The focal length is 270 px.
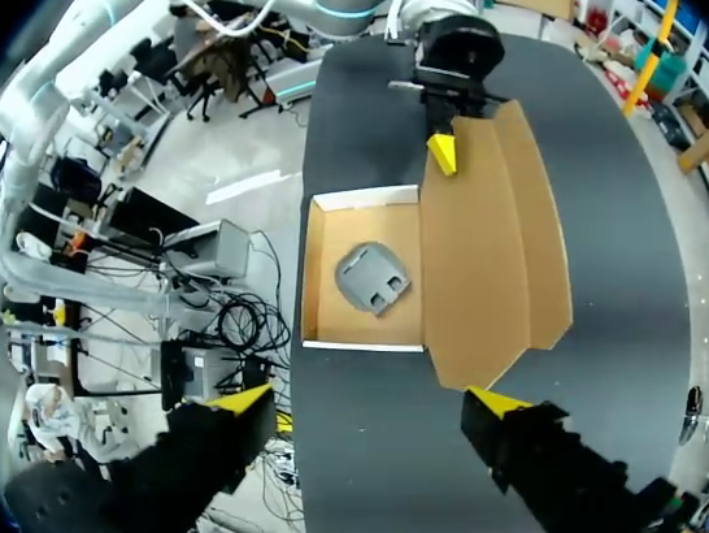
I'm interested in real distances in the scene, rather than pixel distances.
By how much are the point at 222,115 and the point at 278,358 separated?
6.841 ft

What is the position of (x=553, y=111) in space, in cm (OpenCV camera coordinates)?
(37.5, -31.0, 35.4)

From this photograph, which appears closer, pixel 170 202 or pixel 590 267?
pixel 590 267

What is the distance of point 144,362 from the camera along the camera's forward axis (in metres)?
1.404

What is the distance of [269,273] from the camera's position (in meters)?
1.163

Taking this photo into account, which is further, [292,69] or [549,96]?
[292,69]

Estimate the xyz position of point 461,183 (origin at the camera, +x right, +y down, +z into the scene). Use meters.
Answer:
(0.097, -0.077, 0.228)

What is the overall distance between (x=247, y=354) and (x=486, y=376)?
111.1 centimetres

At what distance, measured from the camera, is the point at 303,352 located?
0.356 metres

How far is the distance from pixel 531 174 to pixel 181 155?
2628mm

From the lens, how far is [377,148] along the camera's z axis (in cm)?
41.2

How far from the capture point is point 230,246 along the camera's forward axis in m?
1.099

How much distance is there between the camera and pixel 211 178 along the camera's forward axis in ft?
5.483

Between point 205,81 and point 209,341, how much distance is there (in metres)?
2.198

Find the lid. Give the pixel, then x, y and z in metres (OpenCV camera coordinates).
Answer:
[488, 245], at (0.098, -0.017, 0.183)

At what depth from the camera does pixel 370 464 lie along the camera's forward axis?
0.290 metres

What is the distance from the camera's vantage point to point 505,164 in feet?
0.513
